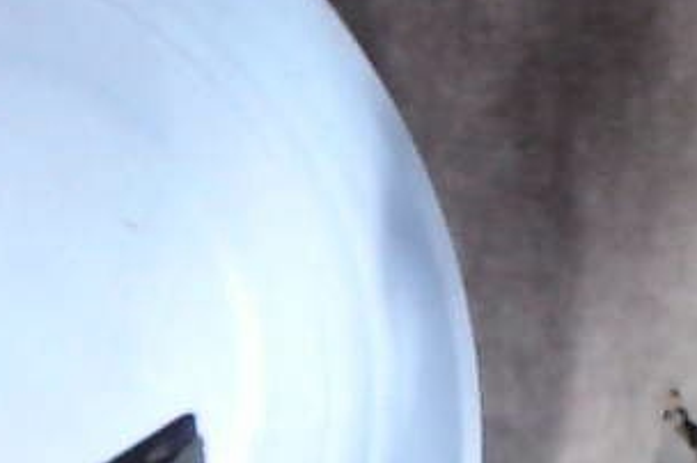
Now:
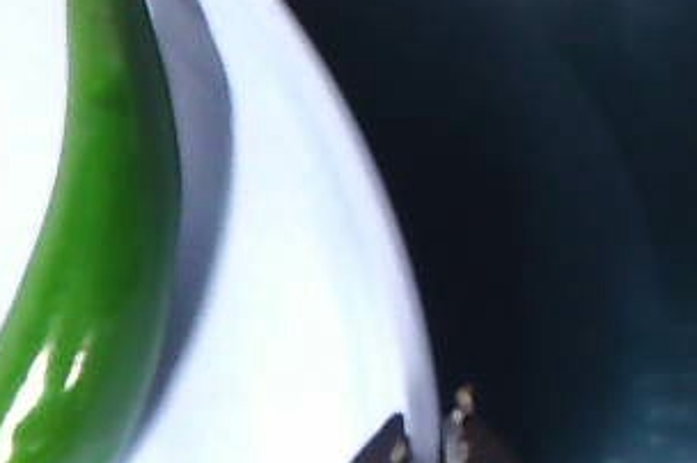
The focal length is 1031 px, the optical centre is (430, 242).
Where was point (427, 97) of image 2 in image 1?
out of view
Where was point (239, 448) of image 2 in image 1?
out of view
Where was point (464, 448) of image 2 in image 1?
on the gripper
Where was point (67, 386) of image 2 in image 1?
out of view
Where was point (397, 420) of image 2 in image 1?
on the gripper
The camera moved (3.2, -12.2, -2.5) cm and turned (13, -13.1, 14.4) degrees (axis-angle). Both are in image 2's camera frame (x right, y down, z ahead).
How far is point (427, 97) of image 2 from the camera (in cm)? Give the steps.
Match in image 1: out of view, so can't triangulate
Depth ≈ 17.6 cm
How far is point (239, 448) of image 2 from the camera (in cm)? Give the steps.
Match in image 1: out of view, so can't triangulate
Depth ≈ 15.7 cm
